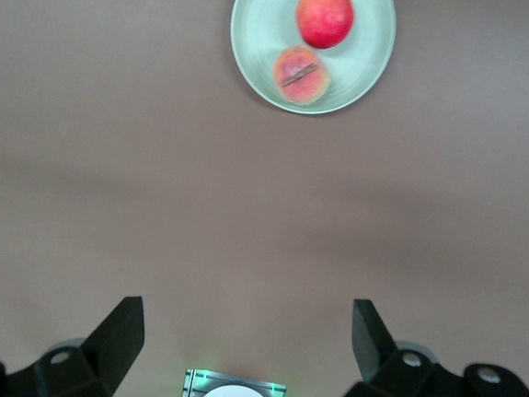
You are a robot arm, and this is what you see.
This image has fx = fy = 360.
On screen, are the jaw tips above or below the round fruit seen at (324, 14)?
below
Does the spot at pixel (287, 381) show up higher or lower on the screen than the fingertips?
lower
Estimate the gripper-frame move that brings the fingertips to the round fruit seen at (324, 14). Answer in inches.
right: 3.0 inches, up: 9.1 inches, forward: 12.3 inches
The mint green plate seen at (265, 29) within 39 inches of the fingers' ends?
yes
